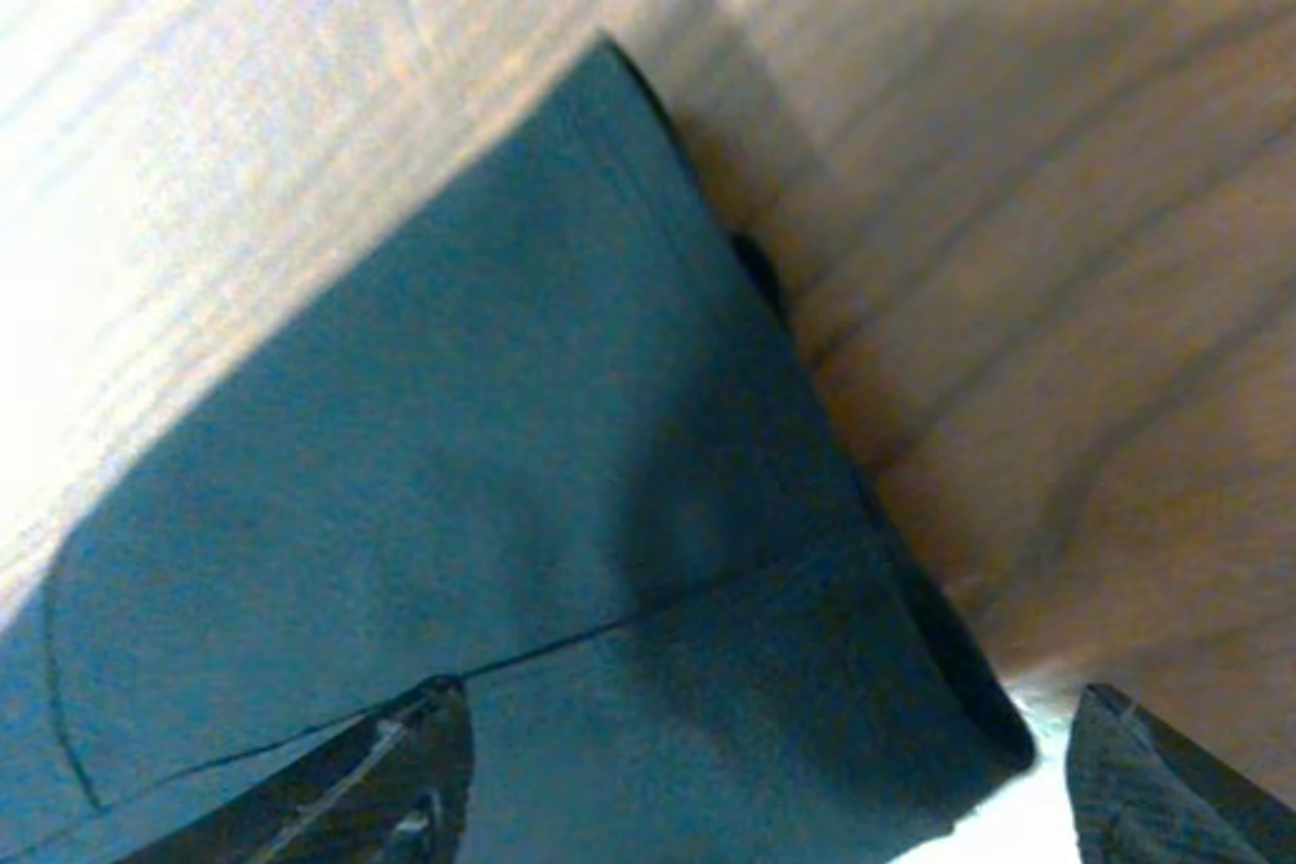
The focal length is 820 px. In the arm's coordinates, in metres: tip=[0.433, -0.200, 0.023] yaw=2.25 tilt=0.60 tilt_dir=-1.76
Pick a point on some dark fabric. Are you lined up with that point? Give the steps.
Dark fabric: at (508, 488)
Going straight down, the gripper lands at: (851, 683)
Offset right in the image ≈ -0.065 m
Offset up in the image ≈ 0.028 m
Image right, in the arm's axes = (cos(yaw), sin(yaw)) = (cos(2.25), sin(2.25)) = (-0.628, 0.778)
Image up, in the arm's axes = (-sin(yaw), cos(yaw)) = (-0.778, -0.628)
Move = offset right · image right + offset up · image up = -0.065 · (-0.628, 0.778) + 0.028 · (-0.778, -0.628) = (0.019, -0.068) m
New position = tip + move = (0.433, -0.200) + (0.019, -0.068) = (0.452, -0.268) m
Distance to move = √(0.019² + (-0.068)²) = 0.071 m
Lined up (within 0.02 m)? 0.071 ≥ 0.02, so no
